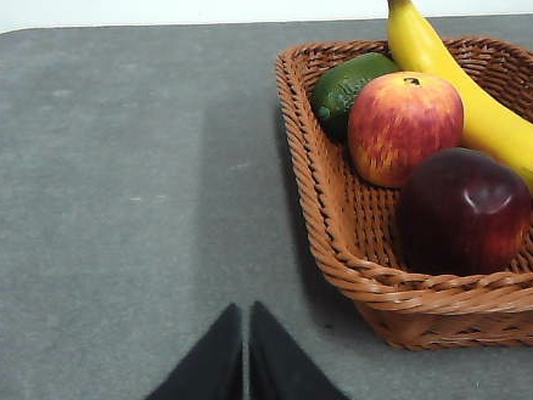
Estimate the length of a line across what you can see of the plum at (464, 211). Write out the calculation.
Physical span: about 6.3 cm
Endpoints: (397, 208), (528, 214)
Span in the image = sqrt((528 - 397)^2 + (214 - 208)^2) = 131 px
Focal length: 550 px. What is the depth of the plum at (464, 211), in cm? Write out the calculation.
Distance from the camera = focal length * physical span / span in the image = 550 * 6.3 / 131 = 26.5 cm
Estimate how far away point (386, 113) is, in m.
0.324
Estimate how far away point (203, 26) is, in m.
0.704
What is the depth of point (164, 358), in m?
0.260
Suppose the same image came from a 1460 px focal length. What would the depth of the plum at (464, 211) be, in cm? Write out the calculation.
Distance from the camera = focal length * physical span / span in the image = 1460 * 6.3 / 131 = 70.2 cm
